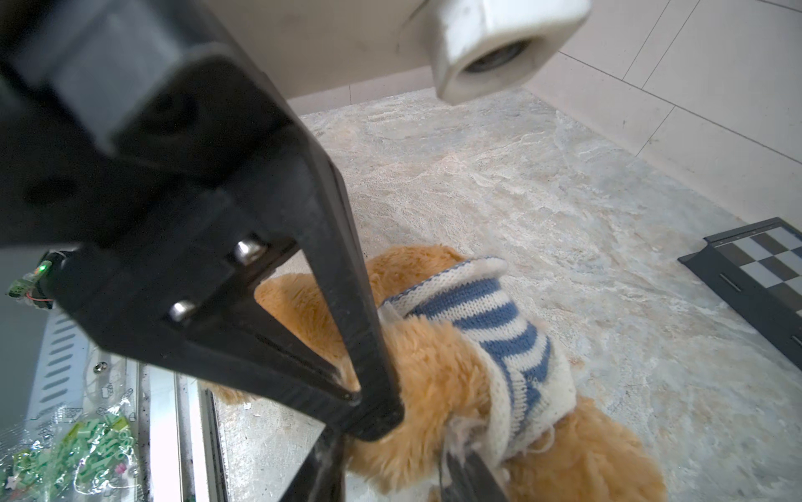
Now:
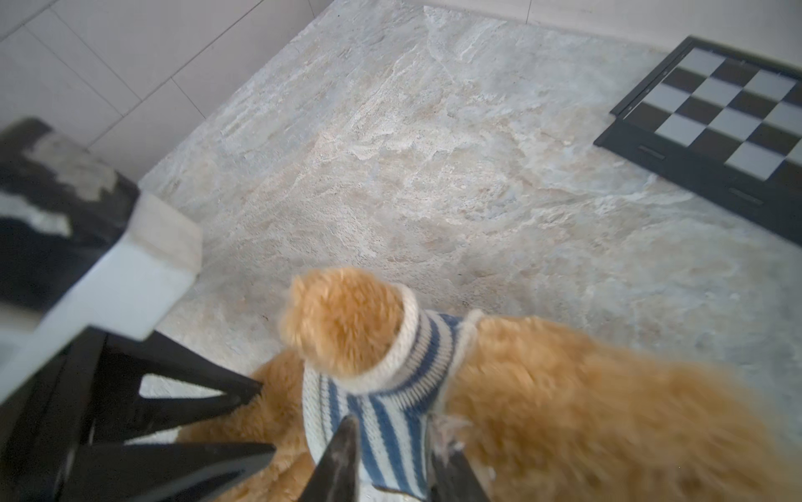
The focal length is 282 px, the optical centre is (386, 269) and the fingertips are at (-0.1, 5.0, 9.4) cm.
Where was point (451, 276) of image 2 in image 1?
[535, 297]
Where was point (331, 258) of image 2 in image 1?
[434, 239]
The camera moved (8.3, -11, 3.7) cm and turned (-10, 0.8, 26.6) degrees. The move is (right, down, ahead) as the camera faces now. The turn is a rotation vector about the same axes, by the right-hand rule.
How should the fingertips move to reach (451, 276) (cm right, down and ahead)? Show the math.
In image 1: (535, 297)
Lens distortion: small
Without the rotation = (535, 297) rotated by (10, -0.8, -26.6) degrees = (518, 180)
Shift in y = 180 - 276 = -96 px
Pixels from centre = 180 - 269 = -89 px
Depth = (focal length × move down - pixels from centre × move ahead) / shift = (282 × (-11) - (-89) × 3.7) / (-96) = (-3102 - (-329.3)) / (-96) = -2772.7 / (-96) = 28.9 cm
Right of the camera = (x - centre x) × depth / focal length = (451 - 386) × 28.9 / 282 = 6.7 cm
Down from the camera = (y - centre y) × depth / focal length = (276 - 269) × 28.9 / 282 = 0.7 cm
Offset = (right, down, depth) - fingertips = (6.7, 0.7, 28.9) - (-0.1, 5.0, 9.4) = (6.8, -4.3, 19.5) cm
Between the fingers? no
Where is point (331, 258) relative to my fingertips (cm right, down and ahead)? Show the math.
In image 1: (434, 239)
Lens distortion: small
Without the rotation = (434, 239) rotated by (10, -0.8, -26.6) degrees = (401, 171)
Shift in y = 171 - 258 = -87 px
Pixels from centre = 171 - 269 = -98 px
Depth = (focal length × move down - pixels from centre × move ahead) / shift = (282 × (-11) - (-98) × 3.7) / (-87) = (-3102 - (-362.6)) / (-87) = -2739.4 / (-87) = 31.5 cm
Right of the camera = (x - centre x) × depth / focal length = (331 - 386) × 31.5 / 282 = -6.1 cm
Down from the camera = (y - centre y) × depth / focal length = (258 - 269) × 31.5 / 282 = -1.2 cm
Offset = (right, down, depth) - fingertips = (-6.1, -1.2, 31.5) - (-0.1, 5.0, 9.4) = (-6.0, -6.2, 22.1) cm
Between the fingers? no
